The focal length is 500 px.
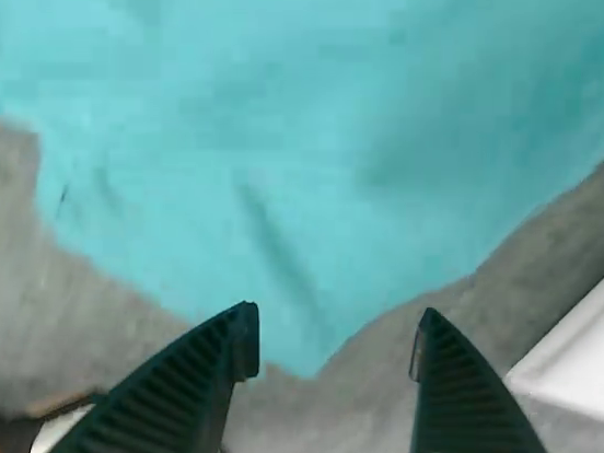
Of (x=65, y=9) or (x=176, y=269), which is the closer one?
(x=65, y=9)

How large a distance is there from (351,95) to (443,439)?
4.27 inches

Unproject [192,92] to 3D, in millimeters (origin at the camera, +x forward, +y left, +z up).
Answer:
(162, 36, 44)

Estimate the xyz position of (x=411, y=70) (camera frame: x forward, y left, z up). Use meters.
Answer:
(0.155, -0.034, 0.048)

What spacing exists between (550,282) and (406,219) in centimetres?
6.3

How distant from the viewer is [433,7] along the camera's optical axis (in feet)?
0.476

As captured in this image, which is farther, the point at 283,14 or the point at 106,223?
the point at 106,223

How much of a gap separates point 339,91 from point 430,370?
0.305ft

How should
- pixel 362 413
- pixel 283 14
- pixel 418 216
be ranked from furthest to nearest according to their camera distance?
pixel 362 413 → pixel 418 216 → pixel 283 14

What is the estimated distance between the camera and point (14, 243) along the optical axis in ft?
0.664

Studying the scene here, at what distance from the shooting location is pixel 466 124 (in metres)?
0.163

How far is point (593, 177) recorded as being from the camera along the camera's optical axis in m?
0.171

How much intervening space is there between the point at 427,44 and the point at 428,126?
0.085 ft

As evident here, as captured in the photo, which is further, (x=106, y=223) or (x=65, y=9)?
(x=106, y=223)

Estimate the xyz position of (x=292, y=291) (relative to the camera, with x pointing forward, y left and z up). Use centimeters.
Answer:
(20.4, 0.4, -2.7)

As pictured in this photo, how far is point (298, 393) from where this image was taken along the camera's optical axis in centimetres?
24.3

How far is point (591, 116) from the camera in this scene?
160 mm

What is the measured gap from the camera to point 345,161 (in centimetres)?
17.2

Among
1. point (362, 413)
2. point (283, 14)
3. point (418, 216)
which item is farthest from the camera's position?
point (362, 413)

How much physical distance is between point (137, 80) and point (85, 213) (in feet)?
0.199

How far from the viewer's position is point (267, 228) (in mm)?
188

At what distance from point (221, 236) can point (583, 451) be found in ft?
0.696

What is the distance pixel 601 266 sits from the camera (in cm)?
19.0
